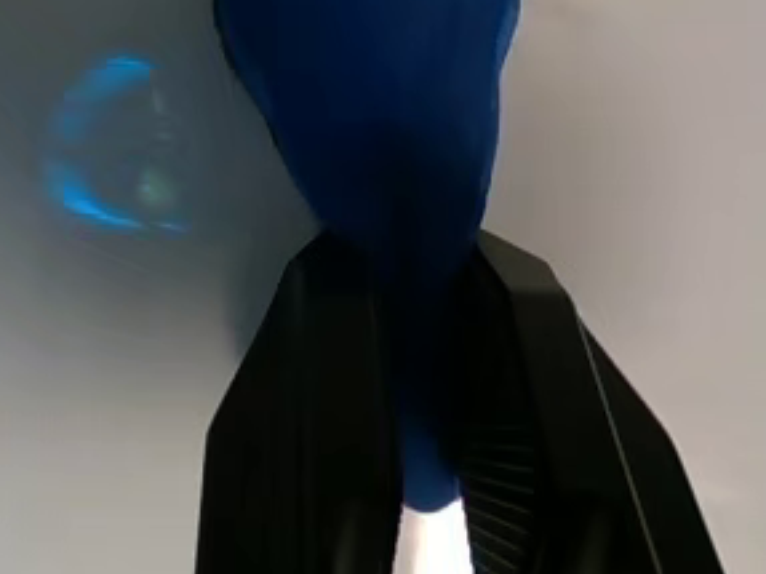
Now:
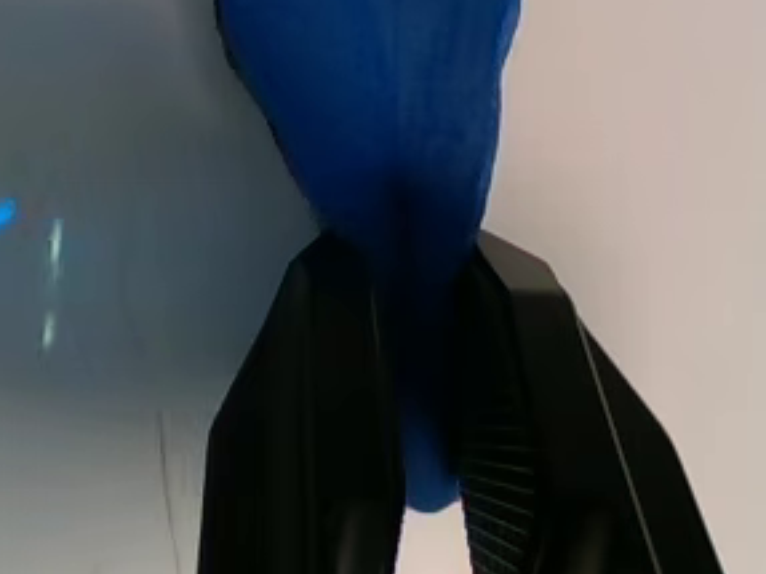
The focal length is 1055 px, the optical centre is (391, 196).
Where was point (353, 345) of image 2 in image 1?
on the gripper
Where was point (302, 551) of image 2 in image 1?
on the gripper
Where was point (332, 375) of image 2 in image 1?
on the gripper
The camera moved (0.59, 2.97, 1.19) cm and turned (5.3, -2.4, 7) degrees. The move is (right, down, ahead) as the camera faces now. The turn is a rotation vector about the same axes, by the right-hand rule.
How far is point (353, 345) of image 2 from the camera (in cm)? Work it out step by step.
Same point in image 1: it moves with the camera, so can't triangulate
Depth by eye ≈ 9.9 cm
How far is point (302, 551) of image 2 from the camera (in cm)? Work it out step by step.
Same point in image 1: it moves with the camera, so can't triangulate
Depth by eye ≈ 7.7 cm
